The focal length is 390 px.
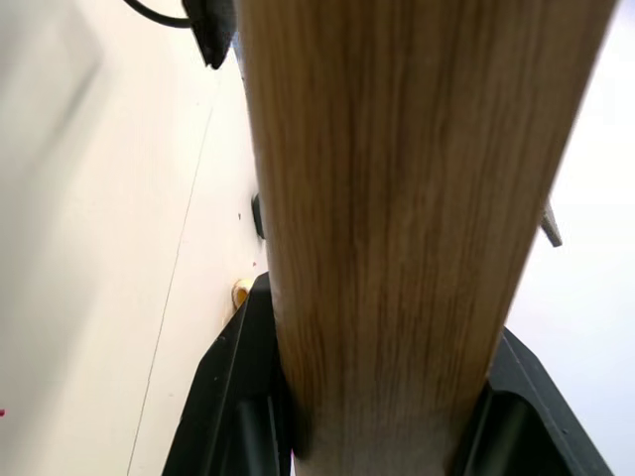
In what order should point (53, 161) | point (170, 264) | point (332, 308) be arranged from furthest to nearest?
point (170, 264) → point (53, 161) → point (332, 308)

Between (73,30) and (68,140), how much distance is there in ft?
0.239

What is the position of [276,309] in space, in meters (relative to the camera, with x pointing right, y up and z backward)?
(-0.005, -0.011, -0.059)

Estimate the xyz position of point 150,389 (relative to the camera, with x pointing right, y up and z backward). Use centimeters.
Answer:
(-11.3, -10.6, -27.1)

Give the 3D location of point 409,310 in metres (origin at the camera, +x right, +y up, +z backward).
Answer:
(0.013, -0.010, -0.053)

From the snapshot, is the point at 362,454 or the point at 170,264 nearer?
the point at 362,454

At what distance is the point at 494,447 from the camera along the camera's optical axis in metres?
0.061

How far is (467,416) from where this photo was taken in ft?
0.204

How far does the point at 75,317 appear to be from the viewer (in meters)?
0.210

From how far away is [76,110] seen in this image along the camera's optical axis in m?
0.232

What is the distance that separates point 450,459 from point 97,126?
269 mm

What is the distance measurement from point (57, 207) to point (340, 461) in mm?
206

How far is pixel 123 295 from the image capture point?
0.832 ft

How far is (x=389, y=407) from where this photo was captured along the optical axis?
60 millimetres

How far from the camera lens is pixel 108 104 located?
0.864ft

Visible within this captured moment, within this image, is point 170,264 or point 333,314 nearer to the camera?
point 333,314

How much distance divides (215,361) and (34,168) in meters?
0.188

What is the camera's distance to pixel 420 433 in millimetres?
63

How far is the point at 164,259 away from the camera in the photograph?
30.9 cm

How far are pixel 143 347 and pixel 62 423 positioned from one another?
8.0 cm

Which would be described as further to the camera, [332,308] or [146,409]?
[146,409]

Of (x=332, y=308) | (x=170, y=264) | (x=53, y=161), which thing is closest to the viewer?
(x=332, y=308)

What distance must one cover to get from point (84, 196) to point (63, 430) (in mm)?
127
